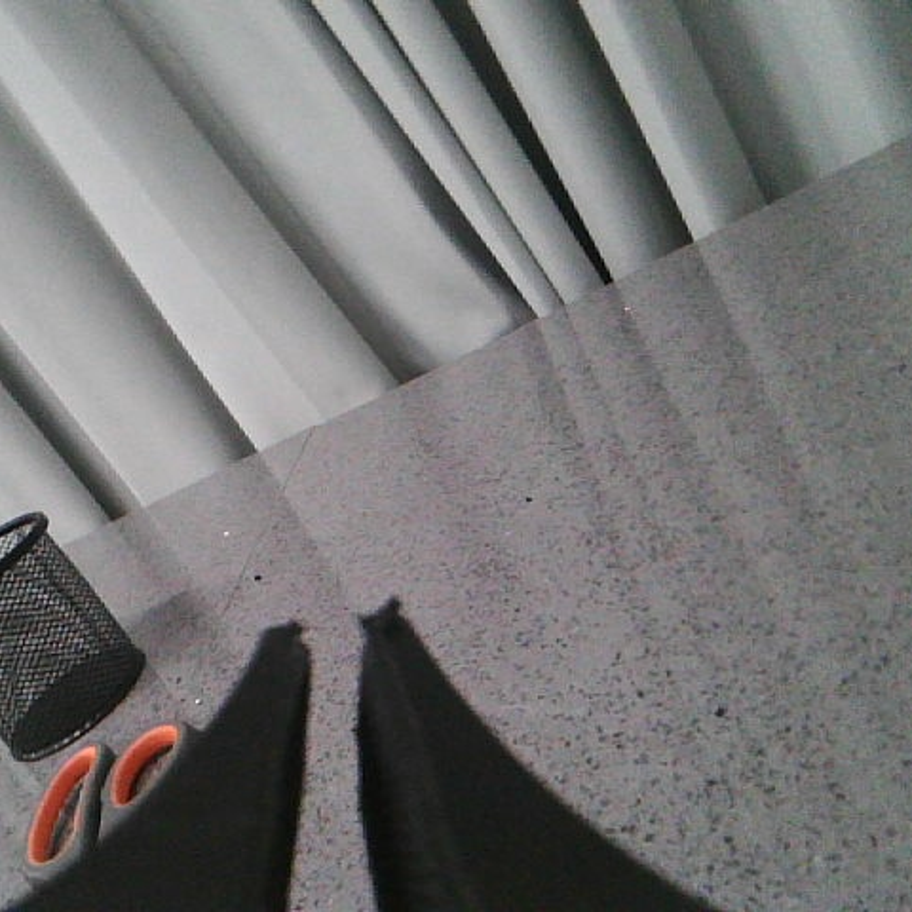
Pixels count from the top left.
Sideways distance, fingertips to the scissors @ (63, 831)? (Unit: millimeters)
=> Left: 114 millimetres.
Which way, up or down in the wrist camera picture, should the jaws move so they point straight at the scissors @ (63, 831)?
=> Down.
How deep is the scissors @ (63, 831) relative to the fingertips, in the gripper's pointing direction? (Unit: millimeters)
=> Approximately 214 millimetres.
